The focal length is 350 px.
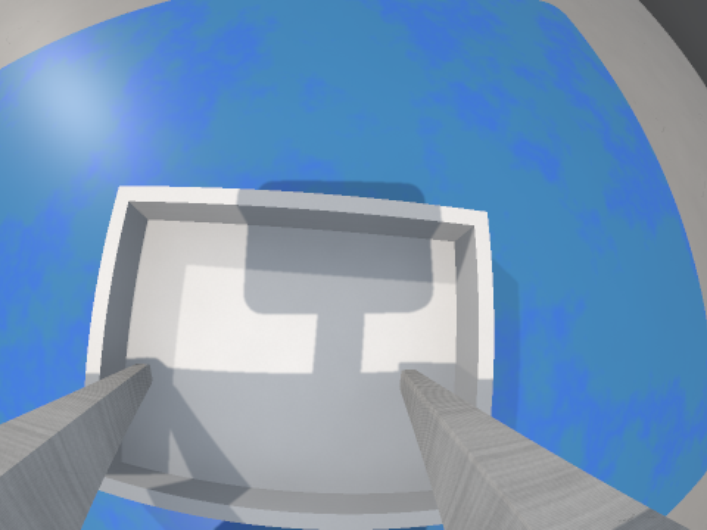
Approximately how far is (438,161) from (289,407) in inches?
4.48

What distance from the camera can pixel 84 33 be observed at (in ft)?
0.469

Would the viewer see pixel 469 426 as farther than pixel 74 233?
No

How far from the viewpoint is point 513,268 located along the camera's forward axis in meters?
0.137

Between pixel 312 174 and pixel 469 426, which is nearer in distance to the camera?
pixel 469 426

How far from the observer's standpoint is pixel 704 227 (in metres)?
0.176

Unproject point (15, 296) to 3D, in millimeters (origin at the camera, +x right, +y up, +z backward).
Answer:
(-146, -14, -102)

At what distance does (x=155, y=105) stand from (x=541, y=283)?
0.191 metres

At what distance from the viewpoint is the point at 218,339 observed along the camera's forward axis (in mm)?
111

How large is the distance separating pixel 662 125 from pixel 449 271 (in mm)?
255

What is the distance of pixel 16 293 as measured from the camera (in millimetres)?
102

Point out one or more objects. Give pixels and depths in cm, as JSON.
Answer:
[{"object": "tray", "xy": [287, 349], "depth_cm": 11.4}]

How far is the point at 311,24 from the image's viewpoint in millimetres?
159

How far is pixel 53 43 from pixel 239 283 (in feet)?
0.727

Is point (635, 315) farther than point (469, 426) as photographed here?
Yes

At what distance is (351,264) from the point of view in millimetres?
124

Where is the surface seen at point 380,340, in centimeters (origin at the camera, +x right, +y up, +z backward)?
(1.0, -2.6, -11.9)

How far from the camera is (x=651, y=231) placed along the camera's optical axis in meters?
0.159
